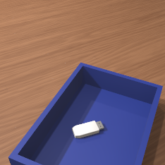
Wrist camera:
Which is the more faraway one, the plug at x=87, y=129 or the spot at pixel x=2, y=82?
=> The spot at pixel x=2, y=82
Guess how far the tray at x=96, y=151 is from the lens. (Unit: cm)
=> 32.7 cm
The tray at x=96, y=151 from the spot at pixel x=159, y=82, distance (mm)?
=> 206 mm
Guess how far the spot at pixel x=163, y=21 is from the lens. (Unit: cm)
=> 64.9 cm
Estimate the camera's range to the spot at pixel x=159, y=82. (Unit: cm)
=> 45.1 cm
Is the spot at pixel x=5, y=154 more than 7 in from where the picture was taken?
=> Yes
